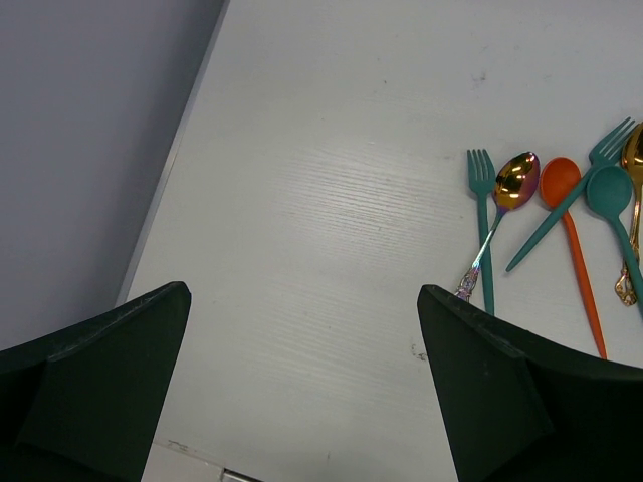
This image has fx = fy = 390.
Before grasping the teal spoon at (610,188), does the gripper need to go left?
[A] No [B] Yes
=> A
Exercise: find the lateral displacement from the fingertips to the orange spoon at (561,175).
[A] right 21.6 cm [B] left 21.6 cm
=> A
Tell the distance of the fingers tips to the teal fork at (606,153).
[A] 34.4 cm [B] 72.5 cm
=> A
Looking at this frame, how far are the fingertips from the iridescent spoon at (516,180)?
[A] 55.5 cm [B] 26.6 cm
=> B
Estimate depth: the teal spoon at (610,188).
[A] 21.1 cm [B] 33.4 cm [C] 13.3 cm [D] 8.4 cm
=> B
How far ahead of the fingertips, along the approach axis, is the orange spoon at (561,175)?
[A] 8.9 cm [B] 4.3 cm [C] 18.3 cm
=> C
